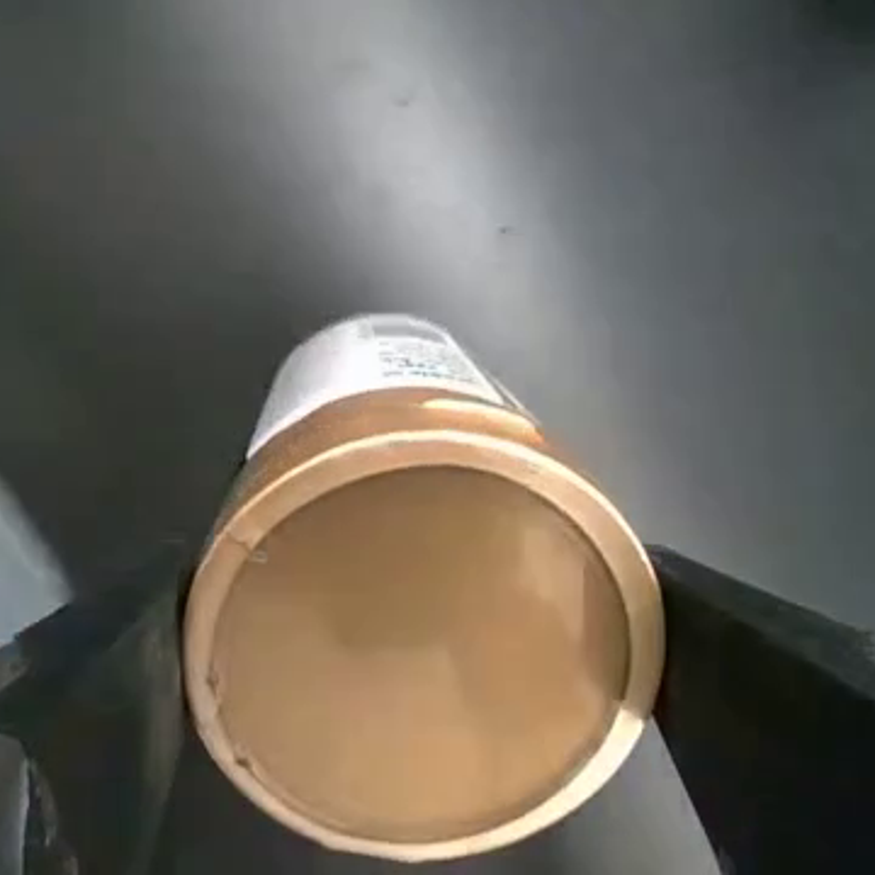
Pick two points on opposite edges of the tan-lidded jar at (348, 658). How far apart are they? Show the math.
Actual span ~ 5.6 cm
Endpoints: (224, 772), (564, 463)
Apparent span = sqrt((564 - 224)**2 + (772 - 463)**2) = 459 px
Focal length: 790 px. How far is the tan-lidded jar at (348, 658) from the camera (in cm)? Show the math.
Distance from the camera = focal length * actual span / apparent span = 790 * 5.6 / 459 = 9.6 cm
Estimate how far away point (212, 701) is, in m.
0.095
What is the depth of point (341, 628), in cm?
9.5
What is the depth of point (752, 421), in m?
0.259
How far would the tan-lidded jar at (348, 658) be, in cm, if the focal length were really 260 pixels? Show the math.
Distance from the camera = focal length * actual span / apparent span = 260 * 5.6 / 459 = 3.2 cm
